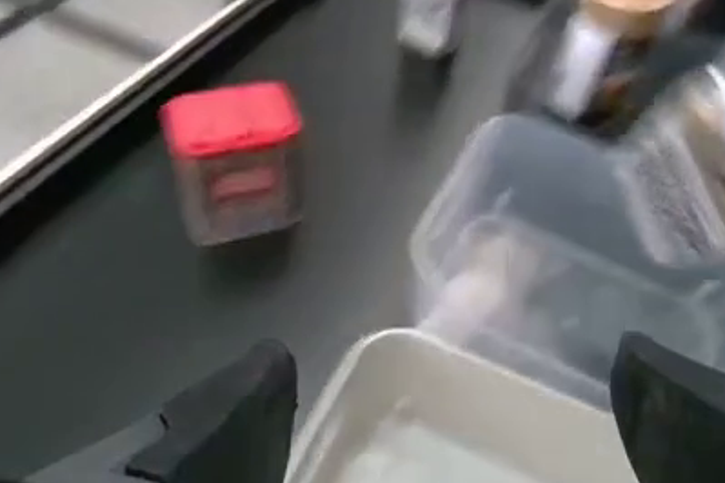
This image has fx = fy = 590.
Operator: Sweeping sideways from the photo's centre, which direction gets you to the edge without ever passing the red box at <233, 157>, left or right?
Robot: right
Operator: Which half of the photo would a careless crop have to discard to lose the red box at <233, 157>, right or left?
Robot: left
